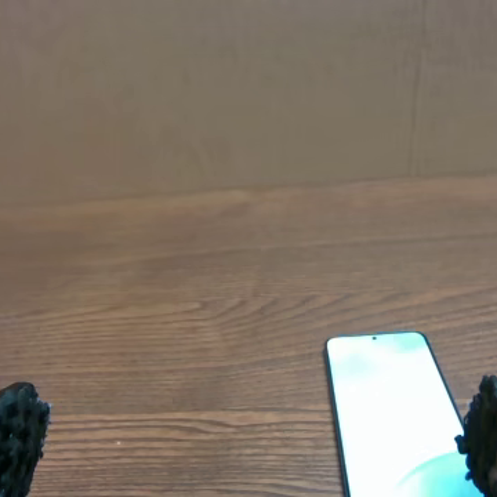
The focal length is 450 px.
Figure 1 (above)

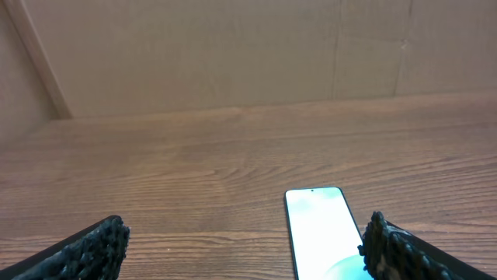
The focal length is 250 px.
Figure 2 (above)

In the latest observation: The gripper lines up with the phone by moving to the right.
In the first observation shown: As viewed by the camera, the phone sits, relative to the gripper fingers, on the right.
